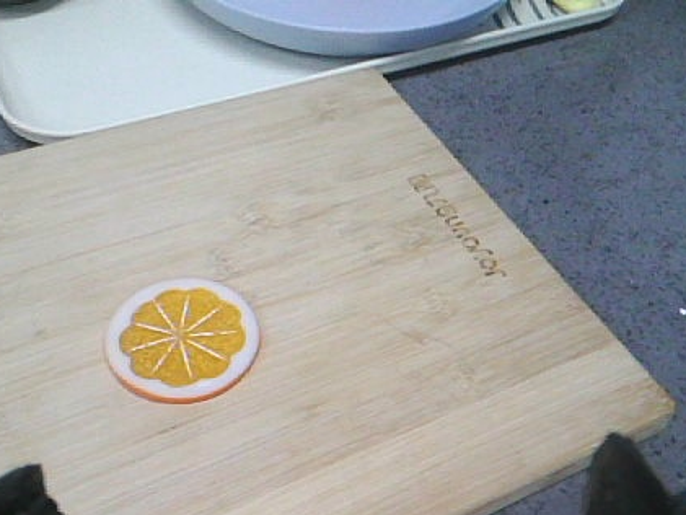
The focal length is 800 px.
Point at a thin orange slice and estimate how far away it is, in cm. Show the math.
Pixel: (183, 341)
Opposite edges: (106, 340), (258, 340)
Apparent span = 258 − 106 = 152 px
Actual span ≈ 5.6 cm
Depth = focal length × actual span ÷ apparent span = 800 × 5.6 ÷ 152 = 29.5 cm
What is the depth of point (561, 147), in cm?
41.5
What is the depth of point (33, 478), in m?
0.096
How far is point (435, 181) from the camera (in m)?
0.369
